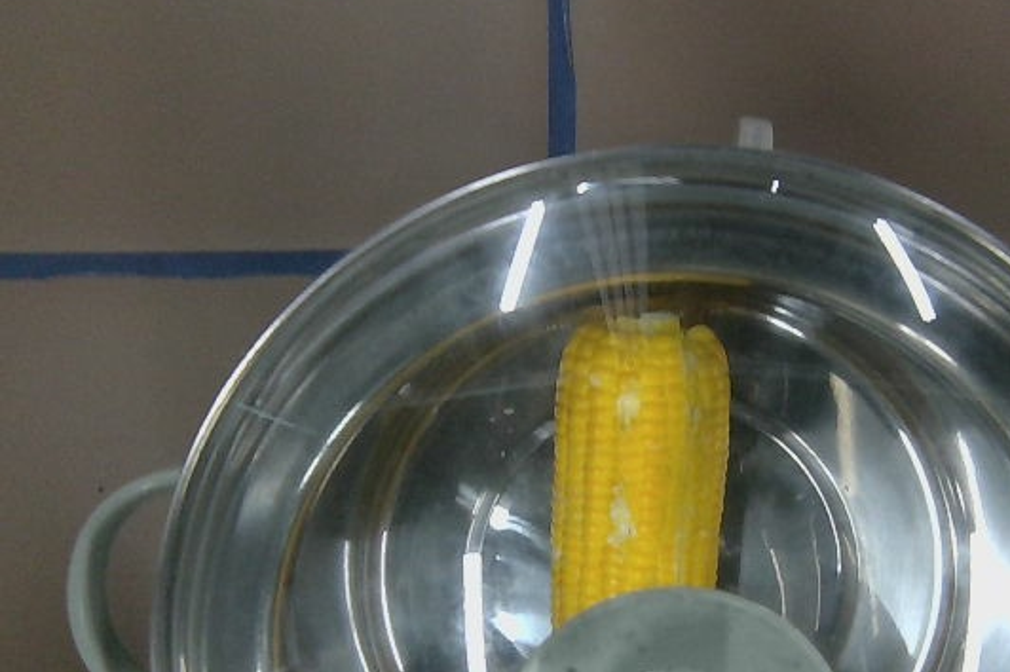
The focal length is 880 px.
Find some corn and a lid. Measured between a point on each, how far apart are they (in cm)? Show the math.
Corn: pixel (642, 384), depth ≈ 24.0 cm
Lid: pixel (955, 505), depth ≈ 28.3 cm
Gap in the image plane ≈ 10.9 cm
Depth gap = 28.3 - 24.0 = 4.3 cm
Straight-line distance = √(gap in the image plane² + depth gap²) = √(10.9² + 4.3²) = 11.7 cm
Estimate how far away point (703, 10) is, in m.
0.314
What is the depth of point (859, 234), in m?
0.206
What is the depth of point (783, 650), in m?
0.178
